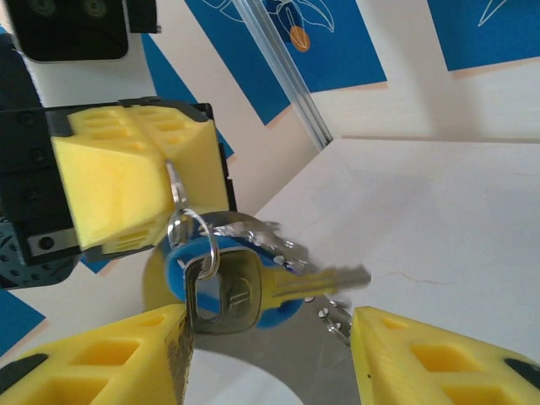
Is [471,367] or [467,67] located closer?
[471,367]

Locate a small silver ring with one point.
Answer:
(192, 229)

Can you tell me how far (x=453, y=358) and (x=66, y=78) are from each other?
166 millimetres

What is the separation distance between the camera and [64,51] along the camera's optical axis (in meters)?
0.13

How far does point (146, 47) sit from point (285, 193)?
43.6 cm

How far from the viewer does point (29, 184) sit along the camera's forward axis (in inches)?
5.31

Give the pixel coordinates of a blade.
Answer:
(335, 278)

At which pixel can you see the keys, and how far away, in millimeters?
(224, 291), 91 millimeters

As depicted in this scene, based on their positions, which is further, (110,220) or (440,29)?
(440,29)

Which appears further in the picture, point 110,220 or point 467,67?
point 467,67

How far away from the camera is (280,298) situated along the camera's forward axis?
97 millimetres

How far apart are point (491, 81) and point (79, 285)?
838mm

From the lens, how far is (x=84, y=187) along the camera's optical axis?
0.09 metres

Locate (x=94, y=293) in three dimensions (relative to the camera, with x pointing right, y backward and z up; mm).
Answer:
(-372, -707, -195)

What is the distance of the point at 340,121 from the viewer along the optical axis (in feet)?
2.76

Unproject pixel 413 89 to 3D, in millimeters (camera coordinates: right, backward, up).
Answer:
(270, -614, 210)

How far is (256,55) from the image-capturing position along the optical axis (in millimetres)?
799

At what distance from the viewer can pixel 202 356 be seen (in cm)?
53.5

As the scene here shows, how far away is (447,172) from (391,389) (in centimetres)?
56.5

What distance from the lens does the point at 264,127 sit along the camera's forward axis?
84.7 centimetres
